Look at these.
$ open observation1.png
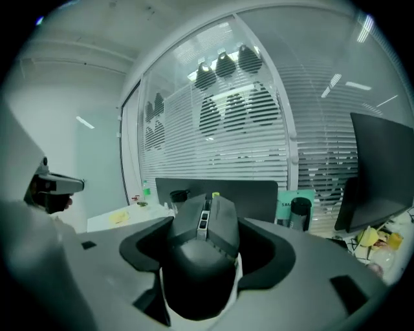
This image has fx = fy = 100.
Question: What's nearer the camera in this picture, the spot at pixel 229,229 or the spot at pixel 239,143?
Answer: the spot at pixel 229,229

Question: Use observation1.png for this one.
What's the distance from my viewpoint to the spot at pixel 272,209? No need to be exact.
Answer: The camera is 33 cm from the spot at pixel 272,209.

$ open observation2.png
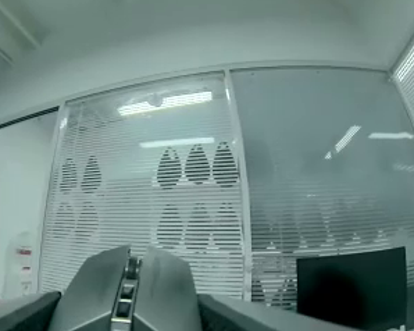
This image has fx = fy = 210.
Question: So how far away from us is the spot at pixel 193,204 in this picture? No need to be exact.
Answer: Approximately 114 cm.

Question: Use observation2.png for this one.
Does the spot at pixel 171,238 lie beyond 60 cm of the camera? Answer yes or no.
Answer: Yes

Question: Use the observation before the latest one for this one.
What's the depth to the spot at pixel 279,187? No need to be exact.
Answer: About 36 cm.

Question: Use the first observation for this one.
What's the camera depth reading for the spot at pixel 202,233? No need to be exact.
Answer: 8 cm, roughly.

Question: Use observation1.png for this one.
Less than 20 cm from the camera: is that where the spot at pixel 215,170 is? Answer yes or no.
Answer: No

